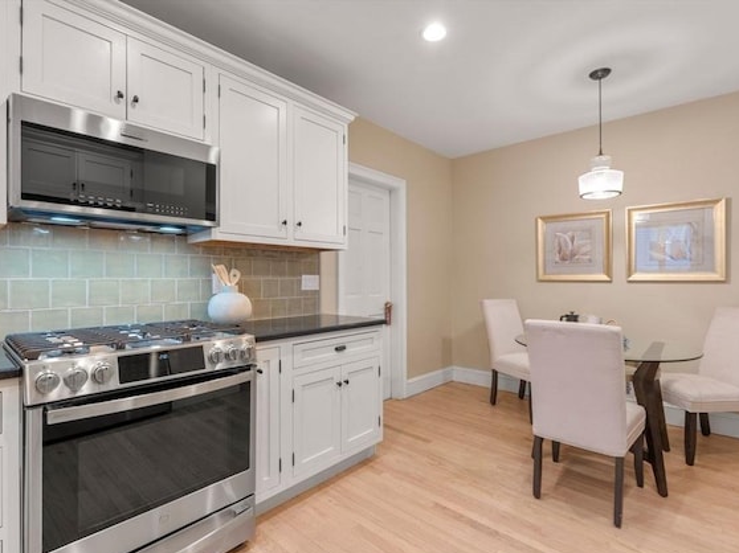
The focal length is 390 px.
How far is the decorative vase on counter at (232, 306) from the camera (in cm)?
211.7
